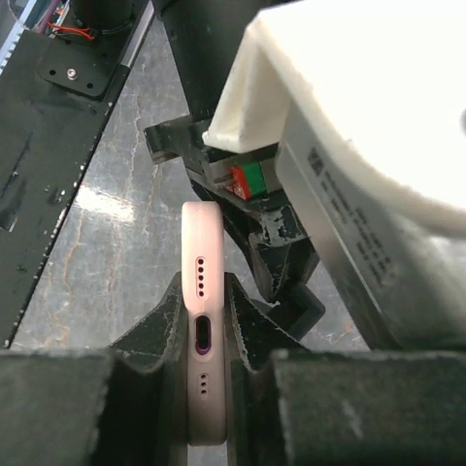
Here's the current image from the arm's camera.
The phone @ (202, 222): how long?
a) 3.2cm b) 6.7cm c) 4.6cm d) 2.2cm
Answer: b
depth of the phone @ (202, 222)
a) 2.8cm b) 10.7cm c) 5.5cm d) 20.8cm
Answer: b
